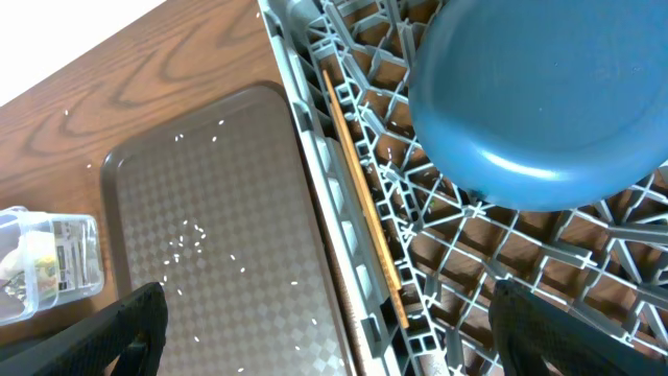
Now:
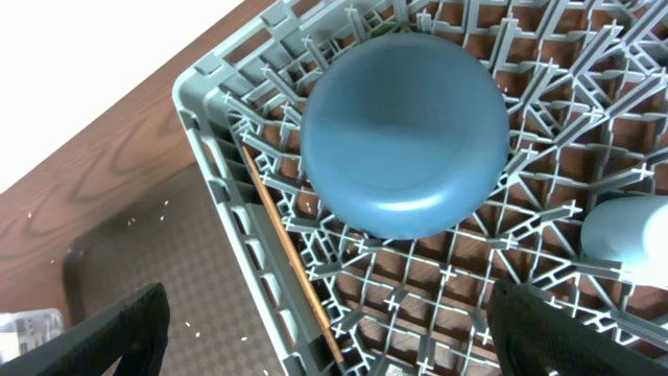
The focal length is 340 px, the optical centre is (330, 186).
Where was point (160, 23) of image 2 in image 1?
out of view
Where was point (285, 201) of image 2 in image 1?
[366, 141]
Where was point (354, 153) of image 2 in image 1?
[495, 95]
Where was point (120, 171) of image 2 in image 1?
[170, 79]
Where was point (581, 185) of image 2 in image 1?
out of view
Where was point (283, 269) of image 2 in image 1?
[358, 219]
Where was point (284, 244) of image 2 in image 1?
[359, 191]
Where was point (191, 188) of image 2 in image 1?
[251, 110]
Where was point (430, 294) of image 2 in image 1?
[519, 273]
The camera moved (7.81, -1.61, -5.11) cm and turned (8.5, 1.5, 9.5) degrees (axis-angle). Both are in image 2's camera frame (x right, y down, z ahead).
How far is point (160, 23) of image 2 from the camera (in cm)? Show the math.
In image 1: out of view, so can't triangulate
Depth ≈ 47.4 cm
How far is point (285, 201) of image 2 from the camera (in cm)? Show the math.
In image 1: (366, 141)
Lens distortion: small
Corrected for the turn = (366, 141) rotated by (-8.5, -1.5, -9.5) degrees = (353, 187)
Shift in x = 353 - 285 = 68 px
Pixels from centre = 353 - 330 = 23 px
Depth = (focal length · move right - pixels from centre · move ahead) / shift = (340 · 7.81 - 23 · (-5.11)) / 68 = (2655.4 - (-117.53)) / 68 = 2772.93 / 68 = 40.8 cm
